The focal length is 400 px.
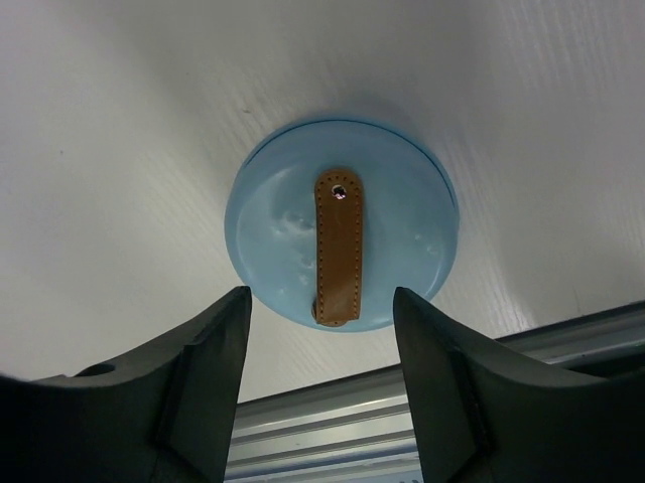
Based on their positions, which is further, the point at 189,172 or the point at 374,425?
the point at 374,425

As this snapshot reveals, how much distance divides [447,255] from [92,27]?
174mm

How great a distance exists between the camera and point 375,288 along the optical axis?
17.7 cm

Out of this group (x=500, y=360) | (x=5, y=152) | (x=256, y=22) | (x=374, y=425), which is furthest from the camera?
(x=374, y=425)

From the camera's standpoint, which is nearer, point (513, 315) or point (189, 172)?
point (189, 172)

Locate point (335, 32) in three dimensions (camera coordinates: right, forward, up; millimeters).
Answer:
(3, 147, 80)

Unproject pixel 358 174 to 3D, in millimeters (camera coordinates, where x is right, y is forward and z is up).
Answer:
(12, 152, 27)

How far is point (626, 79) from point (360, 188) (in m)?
0.105

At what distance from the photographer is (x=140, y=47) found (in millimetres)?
159

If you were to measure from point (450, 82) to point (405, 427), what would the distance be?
0.231m

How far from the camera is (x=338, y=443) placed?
0.301m

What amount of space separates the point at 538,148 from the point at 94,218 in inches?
8.63

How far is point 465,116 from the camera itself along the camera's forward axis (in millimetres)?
157

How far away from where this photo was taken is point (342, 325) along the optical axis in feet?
0.602

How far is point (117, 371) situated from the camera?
2.89 inches

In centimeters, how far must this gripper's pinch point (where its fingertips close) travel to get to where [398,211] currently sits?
4.6

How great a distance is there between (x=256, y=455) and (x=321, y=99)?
0.293 metres

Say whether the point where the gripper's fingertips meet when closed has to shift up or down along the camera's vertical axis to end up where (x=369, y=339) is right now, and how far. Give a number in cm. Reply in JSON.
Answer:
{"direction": "down", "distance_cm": 3.6}

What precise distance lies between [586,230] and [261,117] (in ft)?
0.504

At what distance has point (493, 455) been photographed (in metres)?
0.065

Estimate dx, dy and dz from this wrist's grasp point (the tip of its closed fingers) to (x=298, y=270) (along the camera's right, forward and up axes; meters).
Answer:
(-0.011, 0.034, 0.008)

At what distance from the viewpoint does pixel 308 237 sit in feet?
0.566

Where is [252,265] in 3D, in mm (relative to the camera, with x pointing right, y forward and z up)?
(-35, 188, -9)

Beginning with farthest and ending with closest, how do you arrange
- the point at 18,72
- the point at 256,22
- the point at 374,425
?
the point at 374,425, the point at 18,72, the point at 256,22

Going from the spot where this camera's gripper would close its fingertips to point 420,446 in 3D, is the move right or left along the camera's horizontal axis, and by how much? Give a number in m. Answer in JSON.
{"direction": "right", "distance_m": 0.028}

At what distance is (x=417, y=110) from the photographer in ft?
0.519

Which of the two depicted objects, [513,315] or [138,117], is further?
[513,315]
